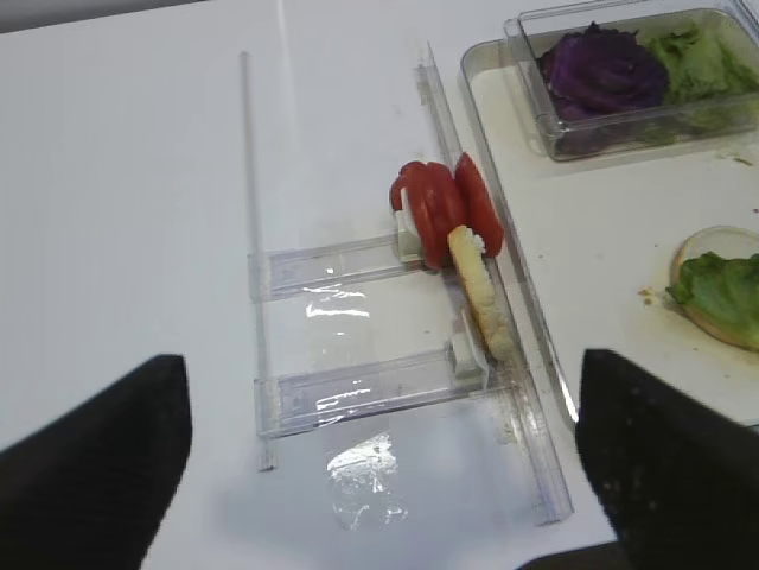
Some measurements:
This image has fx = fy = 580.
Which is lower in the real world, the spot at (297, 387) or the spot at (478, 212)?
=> The spot at (297, 387)
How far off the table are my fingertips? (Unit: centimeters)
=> 26.8 centimeters
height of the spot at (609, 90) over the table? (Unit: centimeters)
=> 4.4 centimeters
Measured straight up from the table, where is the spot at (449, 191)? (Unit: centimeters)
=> 6.4 centimeters
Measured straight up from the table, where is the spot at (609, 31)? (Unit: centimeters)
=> 4.4 centimeters
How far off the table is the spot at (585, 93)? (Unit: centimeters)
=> 4.0 centimeters
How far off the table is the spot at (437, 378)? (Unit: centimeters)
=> 0.0 centimeters
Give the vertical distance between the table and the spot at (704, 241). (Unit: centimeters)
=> 2.0 centimeters
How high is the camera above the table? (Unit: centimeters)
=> 38.6 centimeters
